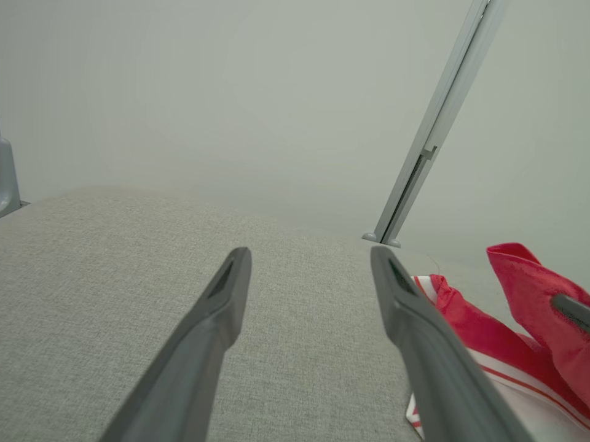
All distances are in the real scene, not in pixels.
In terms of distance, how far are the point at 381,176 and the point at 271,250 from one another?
477mm

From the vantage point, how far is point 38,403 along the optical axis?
0.17m

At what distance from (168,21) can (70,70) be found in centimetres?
25.2

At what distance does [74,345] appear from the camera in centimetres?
20.3

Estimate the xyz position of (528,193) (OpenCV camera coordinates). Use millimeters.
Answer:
(605, -72, 731)

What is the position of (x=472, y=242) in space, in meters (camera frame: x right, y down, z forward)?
(0.495, 0.061, 0.799)

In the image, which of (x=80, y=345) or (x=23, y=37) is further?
(x=23, y=37)

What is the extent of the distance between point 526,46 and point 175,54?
29.53 inches

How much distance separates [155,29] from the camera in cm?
64.8

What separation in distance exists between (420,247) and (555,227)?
375 mm

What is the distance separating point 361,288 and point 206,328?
27.9cm

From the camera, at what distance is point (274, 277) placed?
313 millimetres

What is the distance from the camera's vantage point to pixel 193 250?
0.33 metres

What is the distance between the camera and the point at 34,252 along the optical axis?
0.916ft

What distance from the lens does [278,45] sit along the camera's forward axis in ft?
2.12

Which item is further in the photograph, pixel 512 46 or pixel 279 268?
pixel 512 46

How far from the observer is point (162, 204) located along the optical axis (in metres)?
0.42

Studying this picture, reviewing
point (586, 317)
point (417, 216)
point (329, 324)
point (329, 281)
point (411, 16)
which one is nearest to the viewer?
point (586, 317)

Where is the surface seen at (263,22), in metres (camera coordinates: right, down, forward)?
(-0.063, -0.407, 0.631)

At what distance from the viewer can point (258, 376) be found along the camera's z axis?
0.21m

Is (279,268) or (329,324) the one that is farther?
(279,268)

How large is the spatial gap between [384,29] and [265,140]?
13.64 inches

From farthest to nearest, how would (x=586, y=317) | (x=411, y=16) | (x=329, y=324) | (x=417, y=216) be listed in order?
(x=417, y=216)
(x=411, y=16)
(x=329, y=324)
(x=586, y=317)
